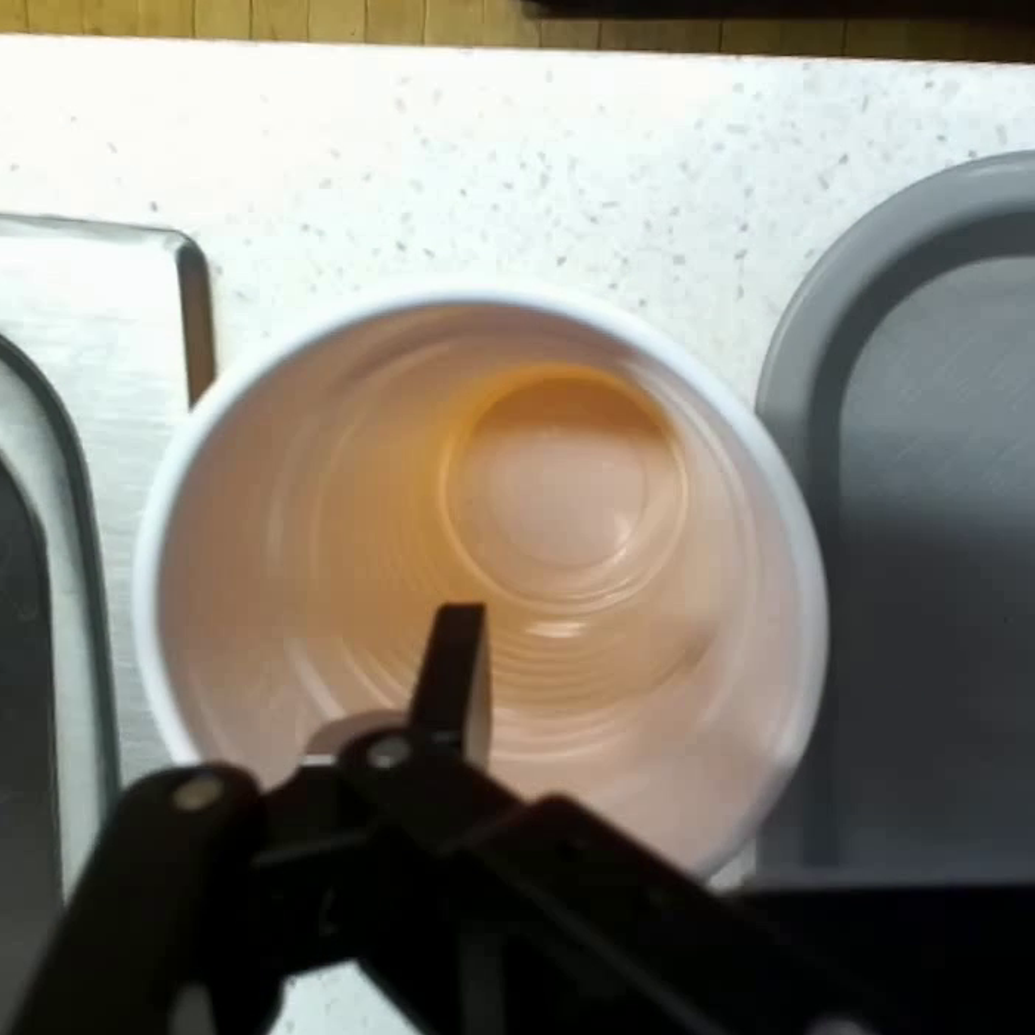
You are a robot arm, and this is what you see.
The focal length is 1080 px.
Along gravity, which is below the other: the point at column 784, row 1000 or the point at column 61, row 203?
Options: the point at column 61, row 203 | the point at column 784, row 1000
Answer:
the point at column 61, row 203
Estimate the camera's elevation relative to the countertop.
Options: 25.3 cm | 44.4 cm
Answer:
25.3 cm
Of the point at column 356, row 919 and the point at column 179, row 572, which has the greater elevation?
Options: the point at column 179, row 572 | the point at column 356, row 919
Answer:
the point at column 356, row 919
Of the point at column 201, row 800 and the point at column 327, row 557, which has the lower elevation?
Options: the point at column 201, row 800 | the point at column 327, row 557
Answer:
the point at column 327, row 557
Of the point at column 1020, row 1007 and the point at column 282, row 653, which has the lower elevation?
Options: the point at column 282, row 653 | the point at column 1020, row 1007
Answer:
the point at column 282, row 653
